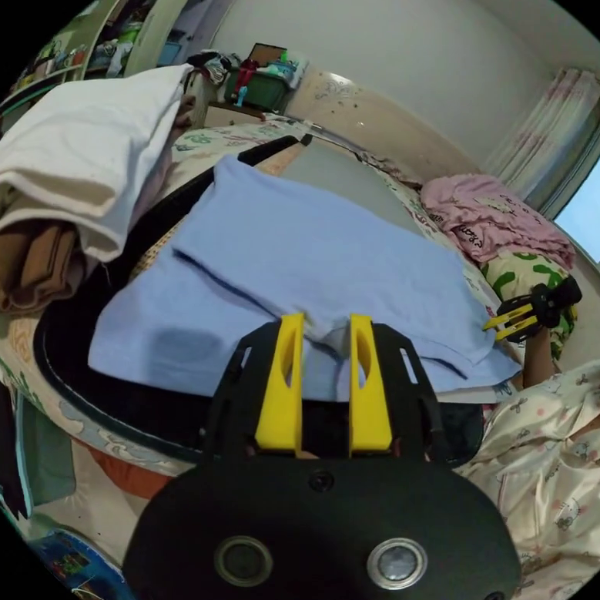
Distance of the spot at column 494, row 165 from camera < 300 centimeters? yes
